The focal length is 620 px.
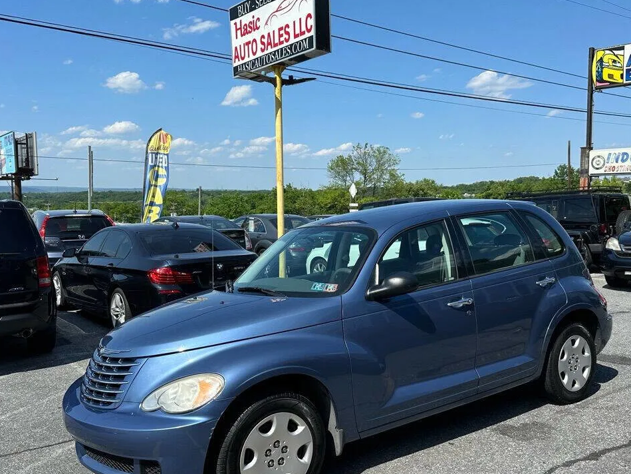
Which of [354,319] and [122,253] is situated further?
[122,253]

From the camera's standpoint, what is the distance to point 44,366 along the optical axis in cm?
701

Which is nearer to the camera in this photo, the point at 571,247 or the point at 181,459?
the point at 181,459

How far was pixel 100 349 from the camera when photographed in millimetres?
3744

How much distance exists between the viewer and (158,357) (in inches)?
132

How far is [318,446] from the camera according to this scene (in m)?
3.52

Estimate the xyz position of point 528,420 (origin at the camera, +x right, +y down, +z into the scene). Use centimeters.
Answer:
(163, 140, 466)

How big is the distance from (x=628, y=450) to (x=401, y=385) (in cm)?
161

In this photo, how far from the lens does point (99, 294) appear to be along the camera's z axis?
898cm

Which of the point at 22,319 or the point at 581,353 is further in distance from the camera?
the point at 22,319

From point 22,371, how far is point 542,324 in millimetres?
5466

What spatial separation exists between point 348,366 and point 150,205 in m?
16.8

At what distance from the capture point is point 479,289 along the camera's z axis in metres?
4.35

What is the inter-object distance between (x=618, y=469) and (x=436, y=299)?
151cm

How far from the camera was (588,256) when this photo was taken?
13842mm

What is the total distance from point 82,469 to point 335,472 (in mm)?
1678

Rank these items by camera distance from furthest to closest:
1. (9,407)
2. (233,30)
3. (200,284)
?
(233,30), (200,284), (9,407)

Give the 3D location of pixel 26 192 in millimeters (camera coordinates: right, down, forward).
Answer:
(-32296, -5013, 69831)

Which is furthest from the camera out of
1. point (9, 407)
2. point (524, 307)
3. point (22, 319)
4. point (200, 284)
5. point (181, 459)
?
point (200, 284)

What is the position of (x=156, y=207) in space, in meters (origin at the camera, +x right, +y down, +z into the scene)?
(-4.96, -0.92, 19.38)

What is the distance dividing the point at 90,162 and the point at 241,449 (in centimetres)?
5792

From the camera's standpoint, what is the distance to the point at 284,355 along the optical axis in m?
3.37

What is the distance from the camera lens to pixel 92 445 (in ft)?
11.1
